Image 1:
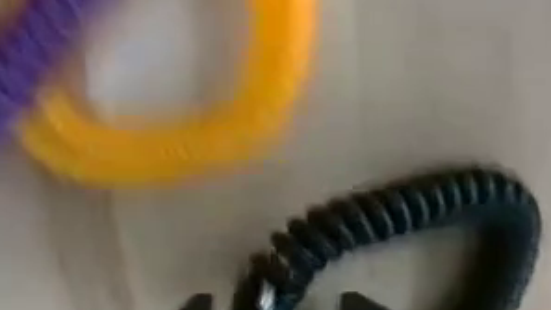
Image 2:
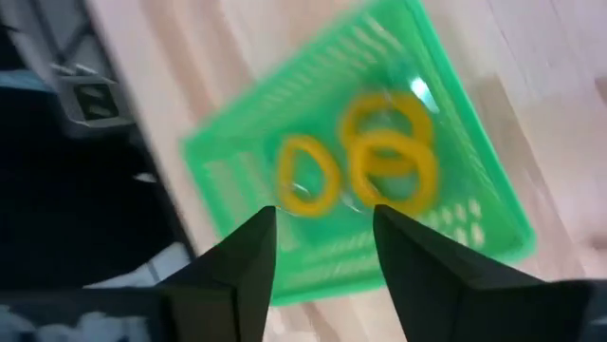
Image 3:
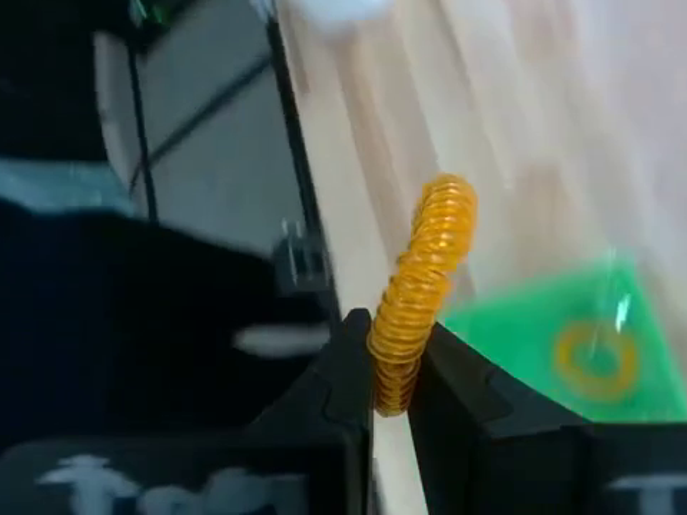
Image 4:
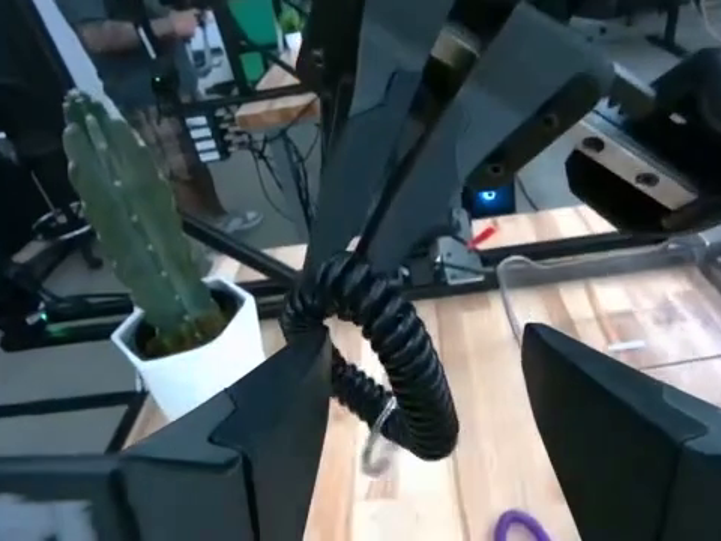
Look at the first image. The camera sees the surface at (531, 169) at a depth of 4 inches.
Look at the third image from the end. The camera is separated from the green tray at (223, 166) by 8 inches.
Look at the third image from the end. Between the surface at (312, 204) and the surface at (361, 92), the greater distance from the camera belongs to the surface at (312, 204).
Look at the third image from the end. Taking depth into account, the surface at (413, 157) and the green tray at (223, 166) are 5 inches apart.
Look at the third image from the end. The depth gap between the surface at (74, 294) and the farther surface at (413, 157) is 5 inches.
